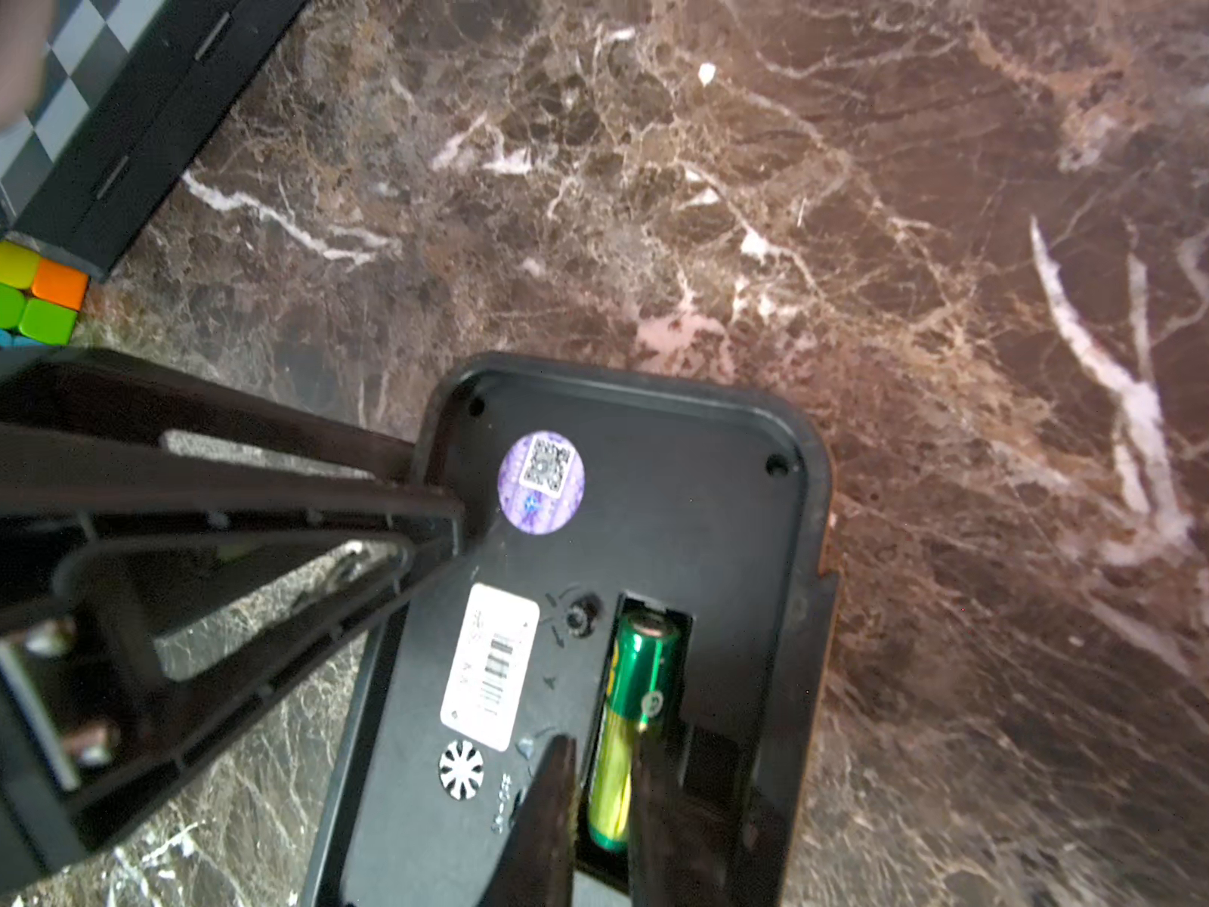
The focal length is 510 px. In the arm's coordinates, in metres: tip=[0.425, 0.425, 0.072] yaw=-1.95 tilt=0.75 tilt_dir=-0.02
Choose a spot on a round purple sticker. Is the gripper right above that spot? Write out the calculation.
Round purple sticker: at (540, 477)
Spot straight below the gripper: (620, 736)
Error right in the image ≈ -0.020 m
Error up in the image ≈ 0.052 m
Image right, in the arm's axes = (cos(yaw), sin(yaw)) = (cos(-1.95), sin(-1.95)) = (-0.370, -0.929)
Image up, in the arm's axes = (-sin(yaw), cos(yaw)) = (0.929, -0.370)
Move = error right * image right + error up * image up = -0.020 * (-0.370, -0.929) + 0.052 * (0.929, -0.370) = (0.056, -0.001) m
New position = tip + move = (0.425, 0.425) + (0.056, -0.001) = (0.481, 0.424) m
Distance to move = sqrt(0.056^2 + (-0.001)^2) = 0.056 m
Lined up (within 0.02 m)? 0.056 >= 0.02, so no
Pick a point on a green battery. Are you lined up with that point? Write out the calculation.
Green battery: at (646, 644)
Spot straight below the gripper: (620, 736)
Error right in the image ≈ 0.007 m
Error up in the image ≈ 0.018 m
Image right, in the arm's axes = (cos(yaw), sin(yaw)) = (cos(-1.95), sin(-1.95)) = (-0.370, -0.929)
Image up, in the arm's axes = (-sin(yaw), cos(yaw)) = (0.929, -0.370)
Move = error right * image right + error up * image up = 0.007 * (-0.370, -0.929) + 0.018 * (0.929, -0.370) = (0.014, -0.013) m
New position = tip + move = (0.425, 0.425) + (0.014, -0.013) = (0.439, 0.412) m
Distance to move = sqrt(0.014^2 + (-0.013)^2) = 0.019 m
Lined up (within 0.02 m)? 0.019 < 0.02, so yes
